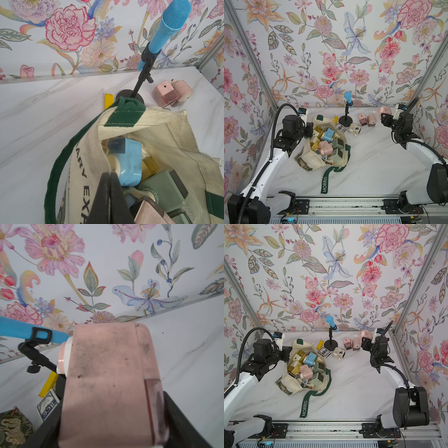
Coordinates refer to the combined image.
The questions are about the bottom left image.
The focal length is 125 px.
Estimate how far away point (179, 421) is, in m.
0.070
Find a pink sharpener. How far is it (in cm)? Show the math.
Pixel: (107, 379)
Endpoints: (65, 385), (161, 385)
Size in pixels = 161 - 65 = 96 px
Physical size ~ 6.0 cm
Distance = focal length * physical size / size in pixels = 125 * 6.0 / 96 = 7.8 cm
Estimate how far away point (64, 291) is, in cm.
39.7
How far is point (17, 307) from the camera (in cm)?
44.6
